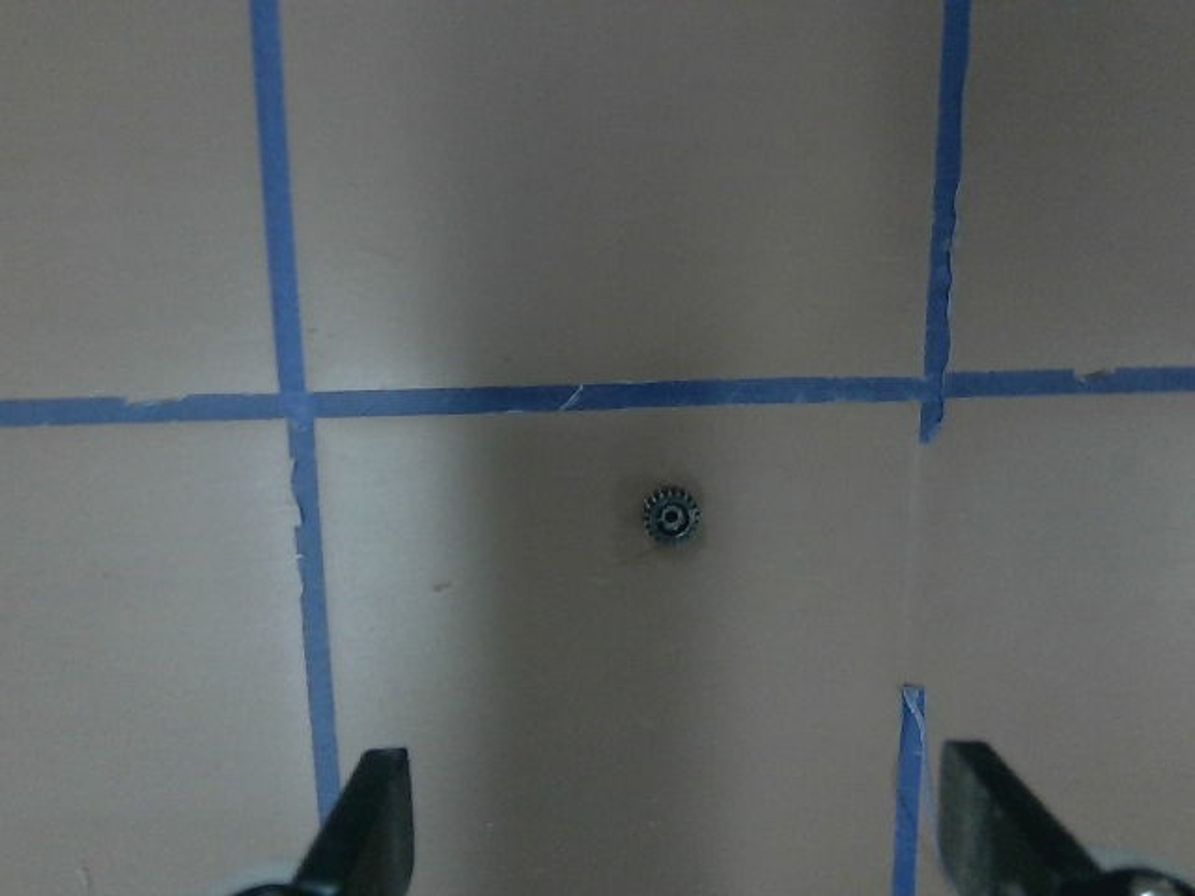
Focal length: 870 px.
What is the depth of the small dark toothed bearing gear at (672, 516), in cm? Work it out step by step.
Real size ≈ 2.3 cm
Edge pixels: (672, 486), (672, 544)
Apparent size = 544 - 486 = 58 px
Distance from the camera = focal length × real size / apparent size = 870 × 2.3 / 58 = 34.5 cm
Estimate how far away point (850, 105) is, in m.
0.31
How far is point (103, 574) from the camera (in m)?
0.34
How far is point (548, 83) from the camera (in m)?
0.31
